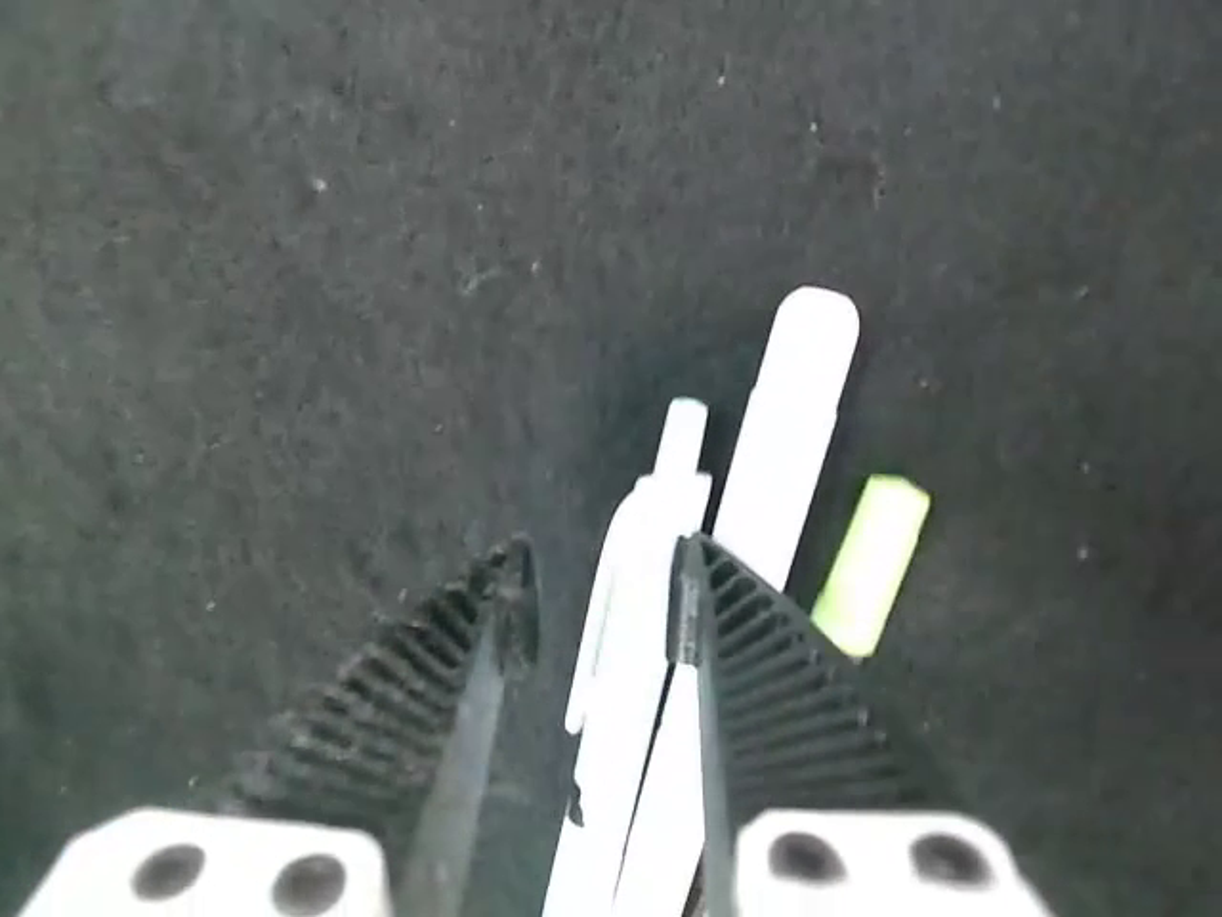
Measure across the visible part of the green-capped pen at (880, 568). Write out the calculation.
Physical span ≈ 1.0 cm
Edges: (838, 551), (903, 578)
Span in pixels = √((903 - 838)² + (578 - 551)²) = 70 px
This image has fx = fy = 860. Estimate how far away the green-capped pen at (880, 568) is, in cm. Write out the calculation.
Depth = focal length · physical span / span in pixels = 860 · 1.0 / 70 = 12.3 cm
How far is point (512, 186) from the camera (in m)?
0.122
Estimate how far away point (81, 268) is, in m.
0.129
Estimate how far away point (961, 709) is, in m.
0.143
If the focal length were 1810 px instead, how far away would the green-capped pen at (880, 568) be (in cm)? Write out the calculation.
Depth = focal length · physical span / span in pixels = 1810 · 1.0 / 70 = 25.9 cm
